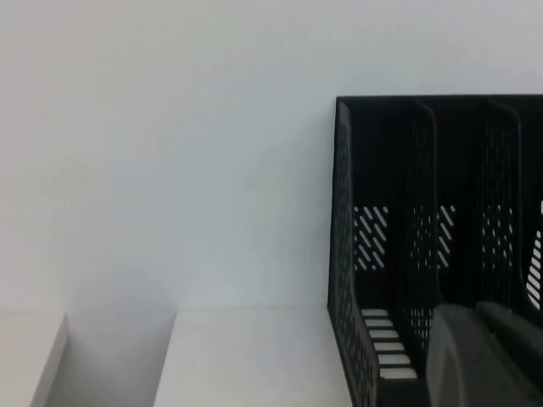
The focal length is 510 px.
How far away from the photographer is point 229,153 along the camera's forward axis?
2.027 feet

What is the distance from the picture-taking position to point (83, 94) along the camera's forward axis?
58.6 cm

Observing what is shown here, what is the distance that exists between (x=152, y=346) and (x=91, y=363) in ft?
0.294

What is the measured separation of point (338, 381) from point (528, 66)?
1.370ft

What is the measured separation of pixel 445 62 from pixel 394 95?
65mm

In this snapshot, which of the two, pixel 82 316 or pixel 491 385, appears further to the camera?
pixel 82 316

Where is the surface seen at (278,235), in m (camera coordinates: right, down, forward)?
(0.013, 0.032, 0.662)

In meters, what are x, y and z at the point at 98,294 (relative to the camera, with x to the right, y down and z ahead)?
(-0.225, 0.112, 0.683)

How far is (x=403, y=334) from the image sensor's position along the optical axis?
2.077ft

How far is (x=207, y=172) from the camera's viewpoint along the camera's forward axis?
2.054 ft

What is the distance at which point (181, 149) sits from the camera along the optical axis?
2.015ft

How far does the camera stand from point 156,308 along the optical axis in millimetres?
695

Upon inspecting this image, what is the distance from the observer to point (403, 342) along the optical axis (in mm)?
623

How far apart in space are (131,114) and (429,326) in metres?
0.410

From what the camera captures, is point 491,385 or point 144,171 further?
point 144,171

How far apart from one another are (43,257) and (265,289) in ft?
0.949

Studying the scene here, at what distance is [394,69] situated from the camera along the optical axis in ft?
1.927

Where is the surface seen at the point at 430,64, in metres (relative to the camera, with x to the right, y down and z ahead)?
(0.184, -0.167, 0.587)

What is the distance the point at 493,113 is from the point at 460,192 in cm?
10.2

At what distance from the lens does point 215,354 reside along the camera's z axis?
2.016ft
